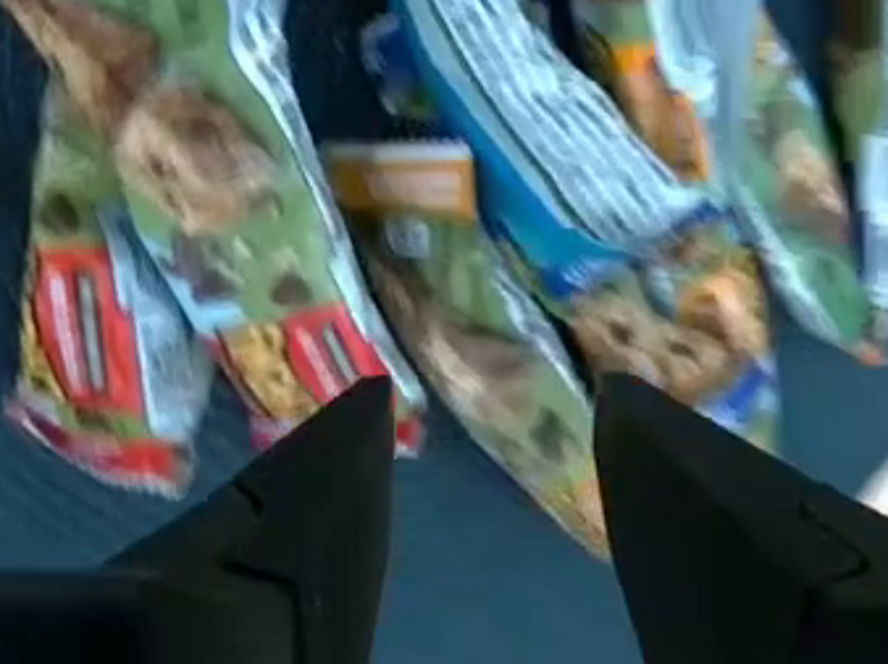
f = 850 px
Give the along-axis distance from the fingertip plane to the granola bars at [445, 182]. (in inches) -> ~2.5in.
